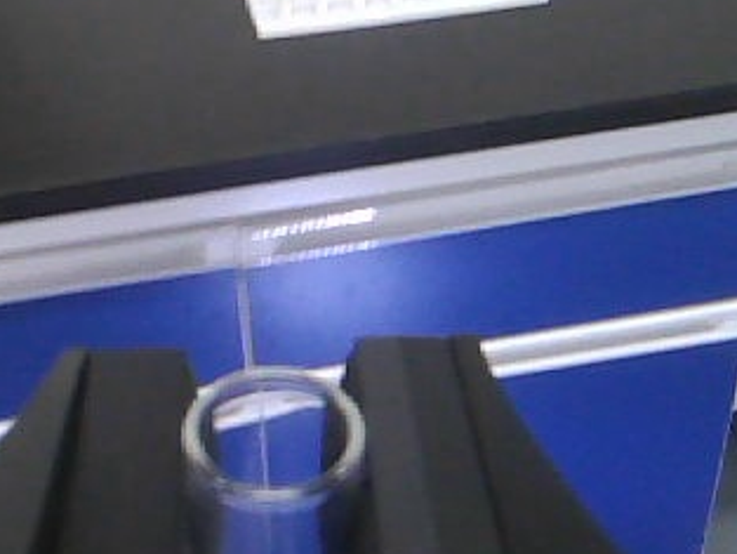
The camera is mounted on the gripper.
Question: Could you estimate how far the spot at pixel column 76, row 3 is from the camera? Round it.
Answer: 85 centimetres

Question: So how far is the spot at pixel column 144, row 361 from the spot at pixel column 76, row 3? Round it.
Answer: 80 centimetres

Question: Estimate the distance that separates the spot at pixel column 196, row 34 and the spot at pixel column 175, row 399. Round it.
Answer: 73 centimetres

